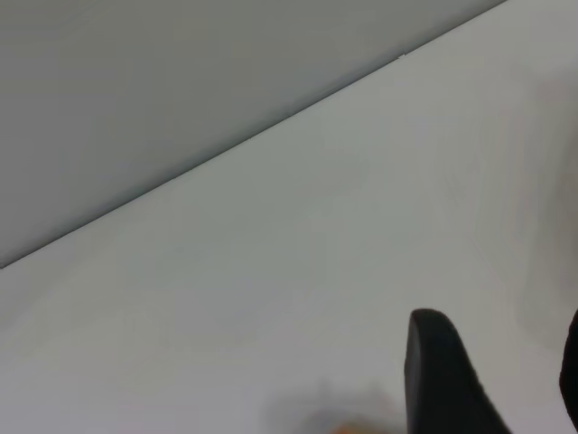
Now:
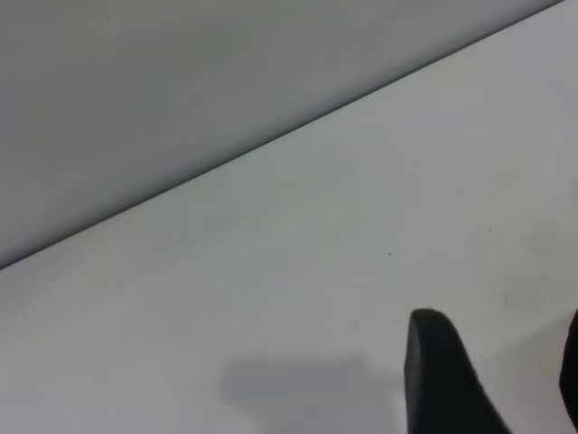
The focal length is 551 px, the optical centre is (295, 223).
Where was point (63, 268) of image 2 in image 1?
[111, 238]
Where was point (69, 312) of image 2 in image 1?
[117, 271]
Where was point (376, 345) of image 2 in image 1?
[365, 287]
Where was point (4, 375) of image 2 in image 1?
[67, 323]
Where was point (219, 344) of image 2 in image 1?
[238, 291]
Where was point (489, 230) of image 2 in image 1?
[458, 191]
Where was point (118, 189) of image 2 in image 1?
[153, 172]
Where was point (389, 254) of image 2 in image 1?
[375, 214]
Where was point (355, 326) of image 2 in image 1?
[348, 273]
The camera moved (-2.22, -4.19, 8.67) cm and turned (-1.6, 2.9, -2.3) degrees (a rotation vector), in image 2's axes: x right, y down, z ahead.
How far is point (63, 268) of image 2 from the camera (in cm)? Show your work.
In image 1: (111, 238)
Lens distortion: small
With the camera's turn undone = (111, 238) rotated by (1.6, -2.9, 2.3) degrees = (79, 215)
Disparity in y = 215 − 268 = -53 px
Pixels from centre = 215 − 223 = -8 px
Depth = (focal length × move down − pixels from centre × move ahead) / disparity = (551 × (-4.19) − (-8) × 8.67) / (-53) = (-2308.69 − (-69.36)) / (-53) = -2239.33 / (-53) = 42.3 cm
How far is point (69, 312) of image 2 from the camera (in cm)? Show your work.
In image 1: (117, 271)
Lens distortion: small
With the camera's turn undone = (117, 271) rotated by (1.6, -2.9, 2.3) degrees = (85, 248)
Disparity in y = 248 − 312 = -64 px
Pixels from centre = 248 − 223 = 25 px
Depth = (focal length × move down − pixels from centre × move ahead) / disparity = (551 × (-4.19) − 25 × 8.67) / (-64) = (-2308.69 − 216.75) / (-64) = -2525.44 / (-64) = 39.5 cm
